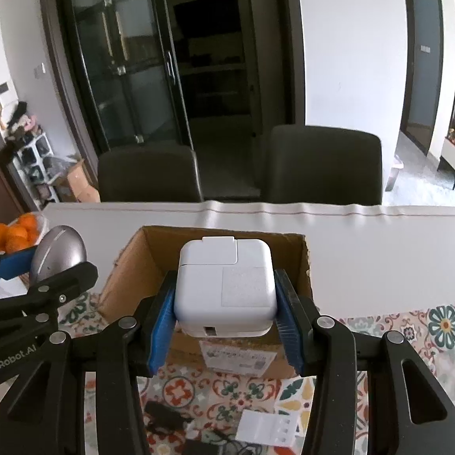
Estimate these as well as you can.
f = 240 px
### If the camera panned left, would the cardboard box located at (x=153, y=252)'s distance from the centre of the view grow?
No.

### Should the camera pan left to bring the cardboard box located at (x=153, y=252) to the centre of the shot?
Yes.

